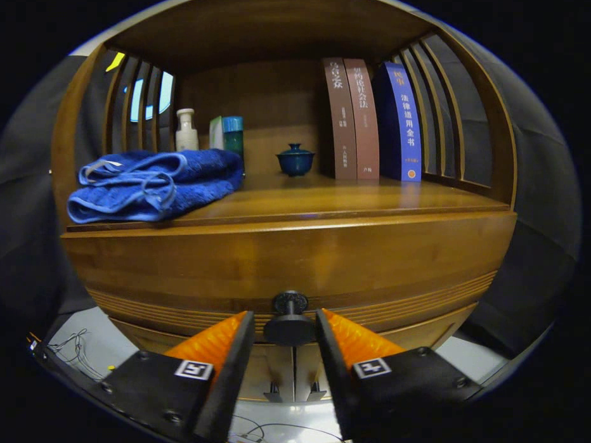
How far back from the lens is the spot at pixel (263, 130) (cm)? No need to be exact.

roughly 43 cm

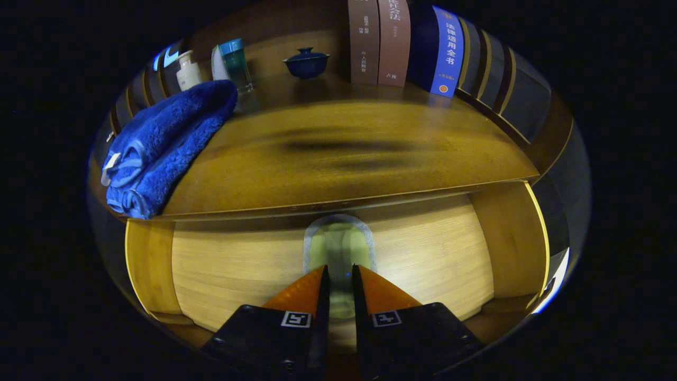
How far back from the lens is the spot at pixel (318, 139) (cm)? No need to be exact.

roughly 11 cm

